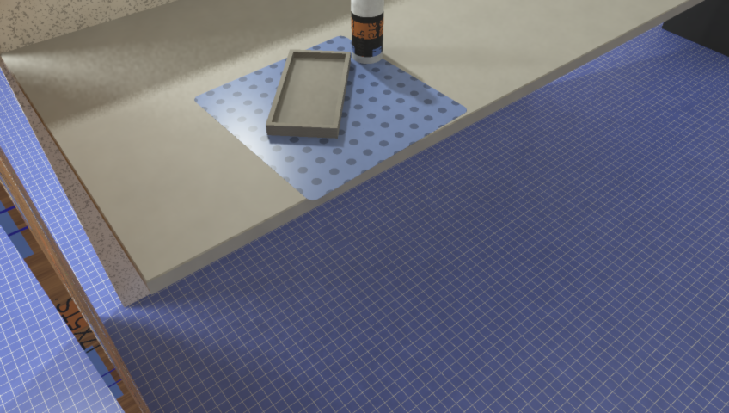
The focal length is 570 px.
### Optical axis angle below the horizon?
approx. 45°

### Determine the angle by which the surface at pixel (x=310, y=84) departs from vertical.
approx. 90°

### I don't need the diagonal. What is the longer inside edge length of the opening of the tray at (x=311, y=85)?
approx. 23 cm

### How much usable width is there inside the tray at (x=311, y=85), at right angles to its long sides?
approx. 11 cm

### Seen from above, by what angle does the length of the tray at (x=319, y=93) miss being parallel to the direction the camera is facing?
approx. 4°

